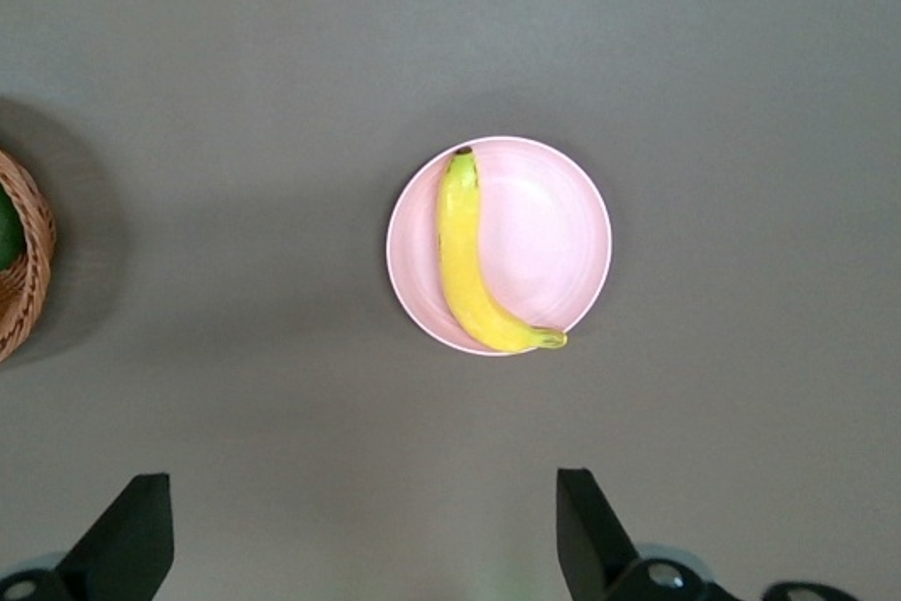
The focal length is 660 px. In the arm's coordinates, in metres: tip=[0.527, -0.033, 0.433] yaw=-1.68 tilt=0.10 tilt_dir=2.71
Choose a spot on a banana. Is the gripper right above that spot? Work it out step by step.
Banana: pixel (483, 318)
Going straight down, the gripper lands at: (404, 213)
Offset right in the image ≈ 0.068 m
Offset up in the image ≈ -0.091 m
Image right, in the arm's axes = (cos(yaw), sin(yaw)) = (cos(-1.68), sin(-1.68)) = (-0.109, -0.994)
Image up, in the arm's axes = (-sin(yaw), cos(yaw)) = (0.994, -0.109)
Move = offset right × image right + offset up × image up = 0.068 × (-0.109, -0.994) + (-0.091) × (0.994, -0.109) = (-0.098, -0.058) m
Goal = tip + move = (0.527, -0.033) + (-0.098, -0.058) = (0.429, -0.091) m
Length of the move = √((-0.098)² + (-0.058)²) = 0.114 m
Lined up (within 0.02 m)? 0.114 ≥ 0.02, so no
